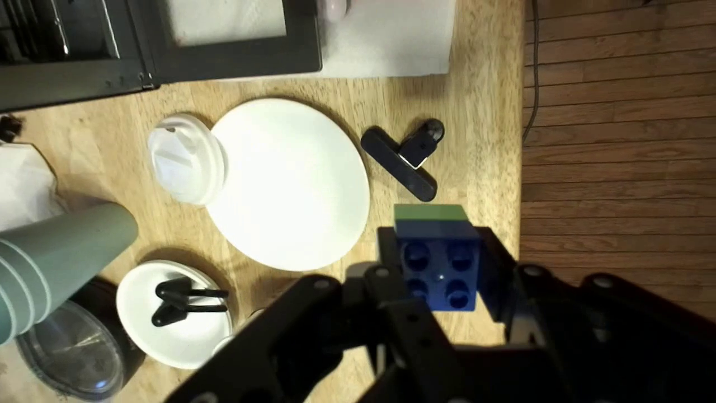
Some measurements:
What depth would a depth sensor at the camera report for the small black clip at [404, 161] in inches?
14.2

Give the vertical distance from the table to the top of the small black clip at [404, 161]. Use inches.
1.0

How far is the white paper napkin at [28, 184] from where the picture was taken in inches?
18.8

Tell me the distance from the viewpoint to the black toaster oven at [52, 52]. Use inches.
14.9

